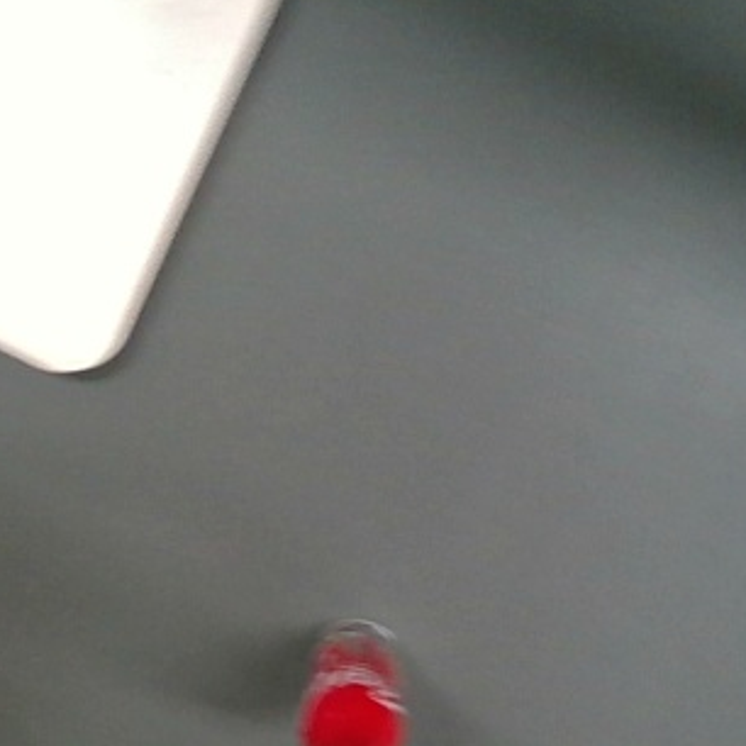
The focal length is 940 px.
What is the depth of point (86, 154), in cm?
53.2
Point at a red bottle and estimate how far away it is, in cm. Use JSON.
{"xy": [352, 710], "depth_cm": 46.8}
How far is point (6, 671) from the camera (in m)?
0.596
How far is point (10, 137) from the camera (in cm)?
53.1
